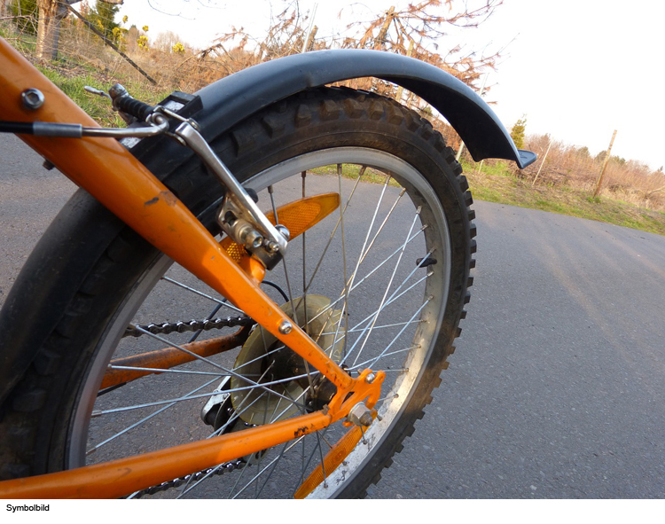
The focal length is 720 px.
1. Which is at less depth: the silver wheel rim or the chrome metal bracket?
chrome metal bracket
2. Which is at less depth: the spot at (286, 75) or the spot at (390, 407)?
spot at (286, 75)
3. distance from the chrome metal bracket located at (235, 201) to the silver wheel rim located at (422, 309) in inches? Just the number.
11.3
4. The spot at (107, 229) is how far from the camera in inches? Just the number.
17.8
